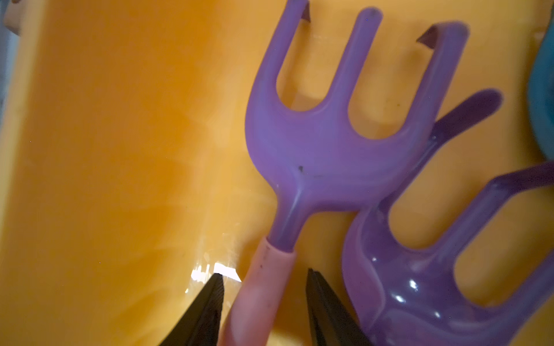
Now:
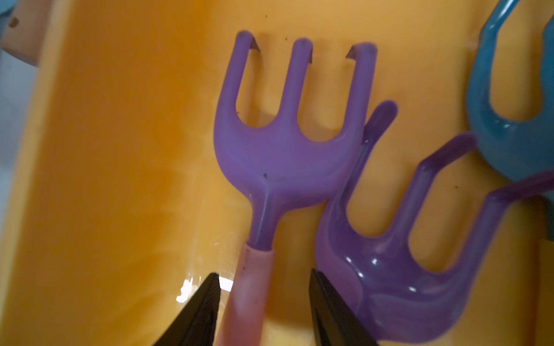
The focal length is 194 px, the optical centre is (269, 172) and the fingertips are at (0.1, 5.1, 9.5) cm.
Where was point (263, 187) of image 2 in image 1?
[295, 181]
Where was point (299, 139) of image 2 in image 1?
[347, 132]
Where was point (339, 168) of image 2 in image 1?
[392, 171]
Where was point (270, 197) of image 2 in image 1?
[302, 194]
